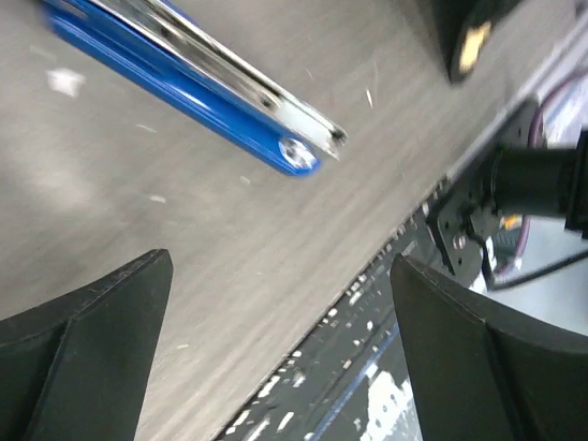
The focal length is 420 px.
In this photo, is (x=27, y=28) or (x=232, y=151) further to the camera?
(x=232, y=151)

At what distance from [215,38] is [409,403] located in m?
0.308

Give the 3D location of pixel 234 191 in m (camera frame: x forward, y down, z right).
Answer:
(0.226, -0.016, -0.032)

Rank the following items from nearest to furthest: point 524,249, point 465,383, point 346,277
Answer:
point 465,383 < point 346,277 < point 524,249

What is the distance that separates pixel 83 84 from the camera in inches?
6.84

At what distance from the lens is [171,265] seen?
0.501 ft

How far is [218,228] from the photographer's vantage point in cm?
22.2

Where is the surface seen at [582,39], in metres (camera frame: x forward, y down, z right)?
(0.493, -0.214, 0.339)

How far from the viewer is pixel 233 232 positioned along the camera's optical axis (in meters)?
0.229

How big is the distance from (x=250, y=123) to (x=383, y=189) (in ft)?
0.408

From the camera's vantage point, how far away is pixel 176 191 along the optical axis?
0.675ft

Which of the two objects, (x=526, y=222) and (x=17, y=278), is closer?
(x=17, y=278)

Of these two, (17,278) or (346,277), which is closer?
(17,278)

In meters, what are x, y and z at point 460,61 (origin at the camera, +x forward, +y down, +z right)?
(0.314, -0.119, 0.125)

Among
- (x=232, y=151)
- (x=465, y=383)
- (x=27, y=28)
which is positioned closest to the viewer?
(x=465, y=383)

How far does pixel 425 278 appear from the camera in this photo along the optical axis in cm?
11.7

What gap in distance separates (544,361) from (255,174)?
7.31 inches

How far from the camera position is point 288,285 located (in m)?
0.256

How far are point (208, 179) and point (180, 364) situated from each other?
0.097 m

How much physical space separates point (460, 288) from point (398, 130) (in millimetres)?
215

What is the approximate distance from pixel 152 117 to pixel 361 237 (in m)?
0.161

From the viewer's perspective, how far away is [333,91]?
0.261 m

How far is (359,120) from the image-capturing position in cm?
27.9
